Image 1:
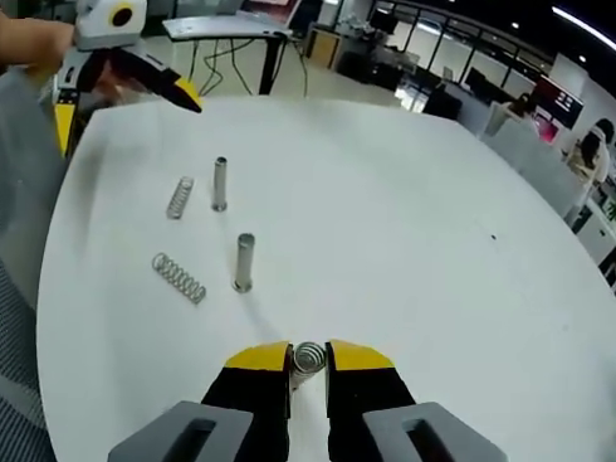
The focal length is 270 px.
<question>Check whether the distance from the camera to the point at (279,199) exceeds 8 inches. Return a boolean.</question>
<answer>True</answer>
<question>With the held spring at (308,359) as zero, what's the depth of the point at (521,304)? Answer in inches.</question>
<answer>Approx. 6.0 inches</answer>
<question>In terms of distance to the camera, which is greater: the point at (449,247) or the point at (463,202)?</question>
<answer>The point at (463,202)</answer>
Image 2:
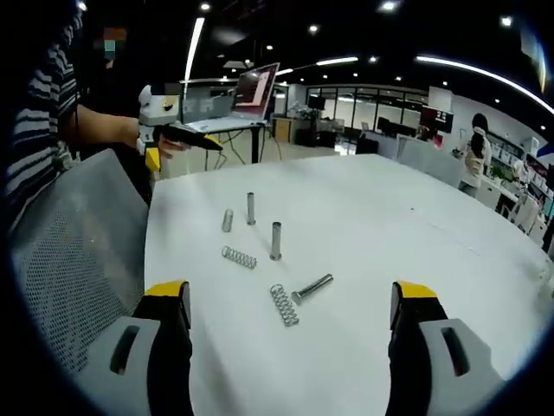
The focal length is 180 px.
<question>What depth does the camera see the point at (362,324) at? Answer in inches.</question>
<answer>Approx. 6.4 inches</answer>
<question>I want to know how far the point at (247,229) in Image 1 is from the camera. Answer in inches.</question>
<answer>Approx. 9.9 inches</answer>
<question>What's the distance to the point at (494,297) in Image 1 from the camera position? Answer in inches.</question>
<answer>Approx. 10.5 inches</answer>
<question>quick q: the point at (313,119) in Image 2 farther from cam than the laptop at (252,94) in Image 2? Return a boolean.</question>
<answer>True</answer>
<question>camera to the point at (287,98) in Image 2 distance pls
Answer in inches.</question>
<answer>Approx. 196.6 inches</answer>
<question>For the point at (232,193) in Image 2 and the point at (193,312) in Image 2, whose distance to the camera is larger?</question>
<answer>The point at (232,193) in Image 2</answer>
